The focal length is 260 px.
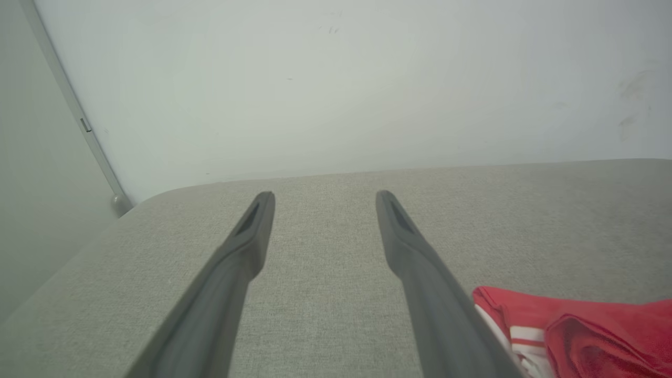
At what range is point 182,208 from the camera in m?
0.424

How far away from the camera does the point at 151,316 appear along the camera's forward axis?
0.238 m

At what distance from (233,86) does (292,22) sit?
0.198 metres

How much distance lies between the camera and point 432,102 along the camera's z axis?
24.27 inches

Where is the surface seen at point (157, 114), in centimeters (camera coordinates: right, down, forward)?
(-45.8, -16.9, 65.0)

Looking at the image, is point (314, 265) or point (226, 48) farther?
point (226, 48)

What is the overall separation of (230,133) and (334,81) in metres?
0.299

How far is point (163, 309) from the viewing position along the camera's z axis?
244mm

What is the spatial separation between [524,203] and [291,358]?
1.129 feet

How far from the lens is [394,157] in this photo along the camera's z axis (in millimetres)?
683

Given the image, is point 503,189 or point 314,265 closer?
point 314,265

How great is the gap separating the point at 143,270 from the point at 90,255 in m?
0.121

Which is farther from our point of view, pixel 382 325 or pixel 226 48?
pixel 226 48

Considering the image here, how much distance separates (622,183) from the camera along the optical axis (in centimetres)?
37.7

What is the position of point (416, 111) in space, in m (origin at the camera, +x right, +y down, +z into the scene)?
(0.193, -0.168, 0.625)

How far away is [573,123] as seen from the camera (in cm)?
63.3

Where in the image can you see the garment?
(603, 336)

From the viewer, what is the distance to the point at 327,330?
0.216m
